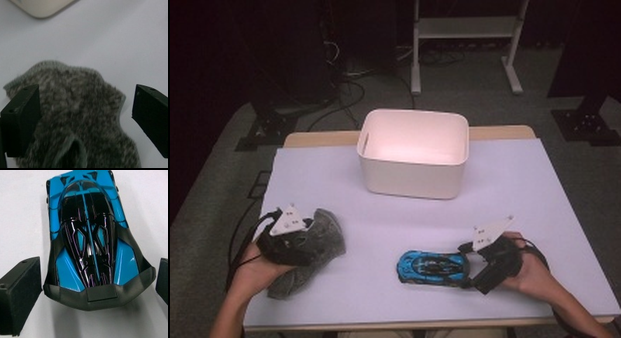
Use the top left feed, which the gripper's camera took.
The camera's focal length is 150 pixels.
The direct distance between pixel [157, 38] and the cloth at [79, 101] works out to 6 inches.
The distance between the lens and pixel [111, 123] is 6 inches.
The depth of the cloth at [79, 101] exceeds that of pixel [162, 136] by 4 inches.
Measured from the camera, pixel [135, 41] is 9 inches away.
